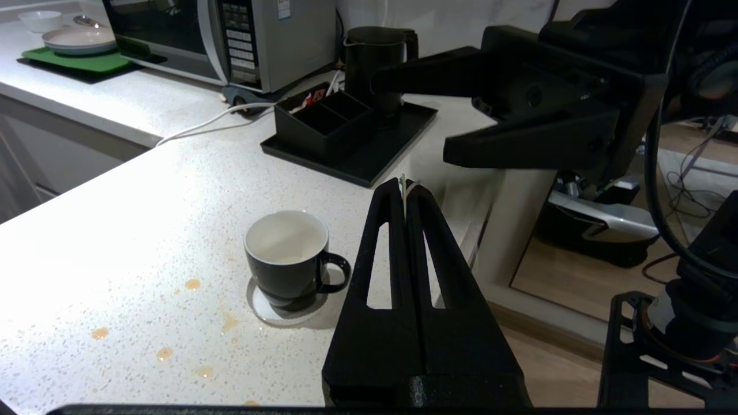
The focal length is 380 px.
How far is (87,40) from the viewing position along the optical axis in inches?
41.46

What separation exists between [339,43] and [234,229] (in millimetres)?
760

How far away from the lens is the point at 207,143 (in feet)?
2.415

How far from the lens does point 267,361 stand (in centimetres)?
39.8

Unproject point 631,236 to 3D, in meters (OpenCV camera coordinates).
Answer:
(1.165, 0.097, 1.686)

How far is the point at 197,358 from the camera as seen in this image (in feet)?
1.298

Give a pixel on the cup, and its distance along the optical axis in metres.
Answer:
(286, 256), 0.404 metres

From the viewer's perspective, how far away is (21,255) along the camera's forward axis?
1.607 feet

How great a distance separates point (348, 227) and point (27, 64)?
3.623 feet

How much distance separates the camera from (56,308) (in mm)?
432

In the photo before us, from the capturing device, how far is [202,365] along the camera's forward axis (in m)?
0.389

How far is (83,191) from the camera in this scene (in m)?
0.597

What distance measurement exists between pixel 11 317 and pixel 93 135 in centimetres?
64.7

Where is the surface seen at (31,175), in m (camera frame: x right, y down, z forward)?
(-1.158, -0.133, 1.260)

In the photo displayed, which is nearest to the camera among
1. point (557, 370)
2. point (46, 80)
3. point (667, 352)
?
point (667, 352)

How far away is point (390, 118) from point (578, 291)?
1.319 m

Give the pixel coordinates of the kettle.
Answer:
(376, 63)

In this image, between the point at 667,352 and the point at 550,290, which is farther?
the point at 550,290

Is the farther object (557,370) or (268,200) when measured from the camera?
(557,370)
